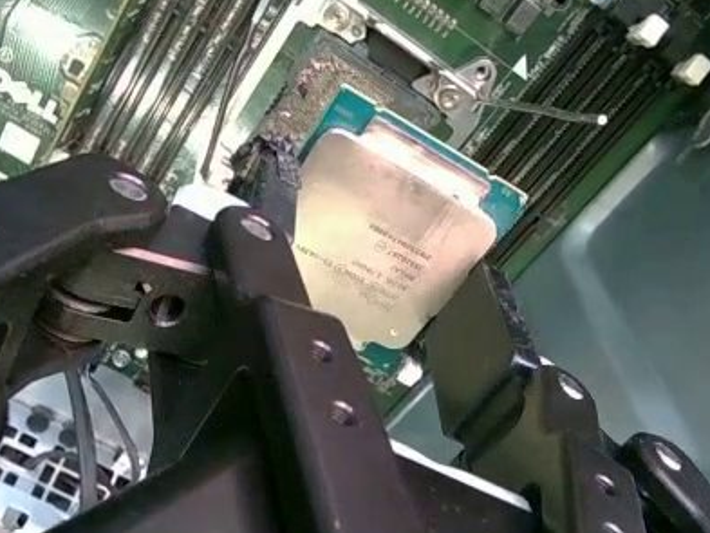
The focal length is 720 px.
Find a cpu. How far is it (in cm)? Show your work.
Pixel: (391, 232)
Edge pixels: (301, 182), (460, 283)
Span in the image = sqrt((460 - 301)**2 + (283 - 182)**2) = 188 px
Actual span ~ 4.1 cm
Distance = focal length * actual span / span in the image = 720 * 4.1 / 188 = 15.7 cm
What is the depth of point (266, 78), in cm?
24.6
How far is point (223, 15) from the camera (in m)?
0.235
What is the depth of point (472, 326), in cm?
14.7
